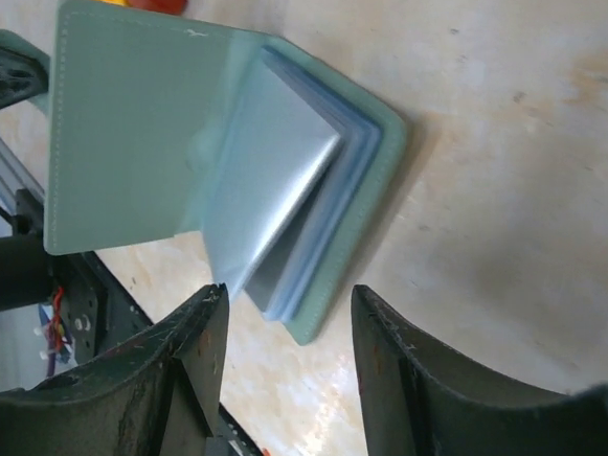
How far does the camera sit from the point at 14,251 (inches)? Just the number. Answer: 14.4
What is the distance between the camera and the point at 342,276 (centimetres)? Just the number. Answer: 17.8
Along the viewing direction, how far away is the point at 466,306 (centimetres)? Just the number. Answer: 14.4
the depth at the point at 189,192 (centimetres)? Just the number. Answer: 20.1
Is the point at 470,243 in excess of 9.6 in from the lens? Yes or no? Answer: no
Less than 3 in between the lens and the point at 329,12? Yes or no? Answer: no
